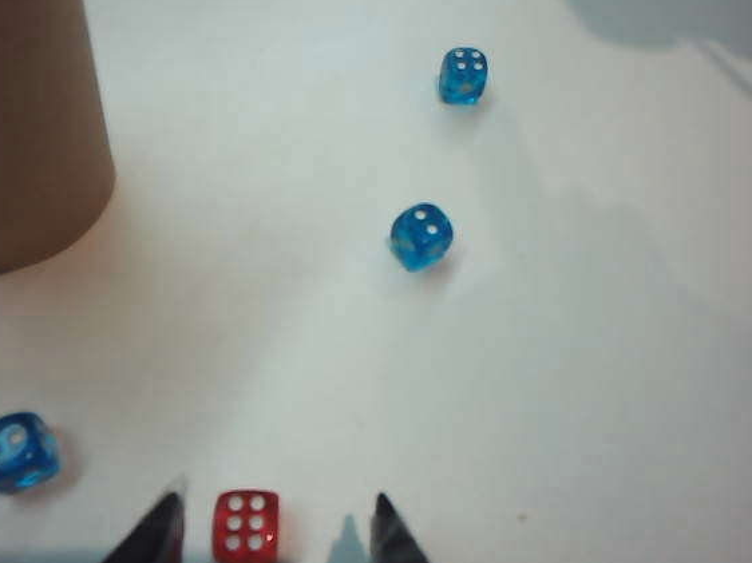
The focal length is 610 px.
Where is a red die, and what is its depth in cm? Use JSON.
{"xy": [246, 528], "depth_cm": 10.9}
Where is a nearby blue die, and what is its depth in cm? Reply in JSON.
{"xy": [18, 451], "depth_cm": 11.3}
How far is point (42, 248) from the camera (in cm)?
14.2
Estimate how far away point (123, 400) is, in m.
0.131
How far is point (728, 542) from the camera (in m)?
0.125
